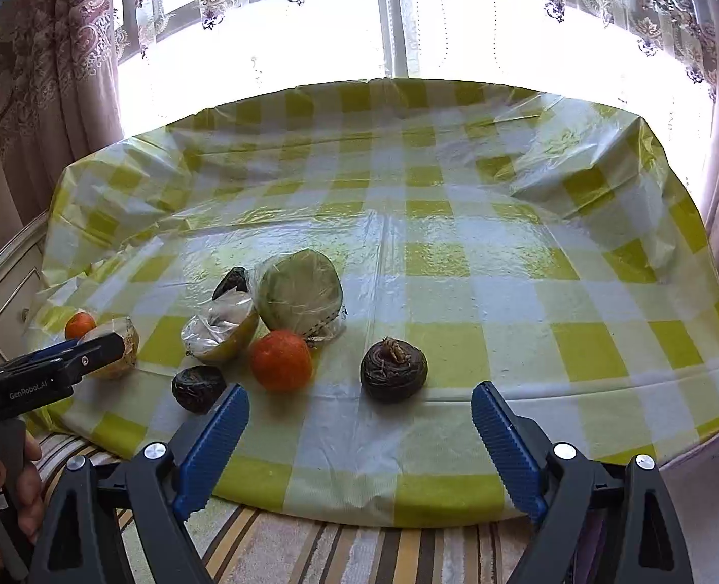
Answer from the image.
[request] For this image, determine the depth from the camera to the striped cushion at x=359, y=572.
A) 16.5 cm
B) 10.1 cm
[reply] B) 10.1 cm
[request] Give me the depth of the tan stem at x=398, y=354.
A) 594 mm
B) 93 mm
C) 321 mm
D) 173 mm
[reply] D) 173 mm
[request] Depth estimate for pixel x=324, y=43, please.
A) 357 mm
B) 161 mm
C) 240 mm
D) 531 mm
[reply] D) 531 mm
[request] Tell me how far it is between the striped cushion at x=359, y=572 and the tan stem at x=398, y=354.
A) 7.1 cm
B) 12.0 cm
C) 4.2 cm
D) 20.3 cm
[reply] B) 12.0 cm
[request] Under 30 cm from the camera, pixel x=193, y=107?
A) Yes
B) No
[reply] B) No
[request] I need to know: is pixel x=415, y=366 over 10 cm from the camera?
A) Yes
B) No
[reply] A) Yes
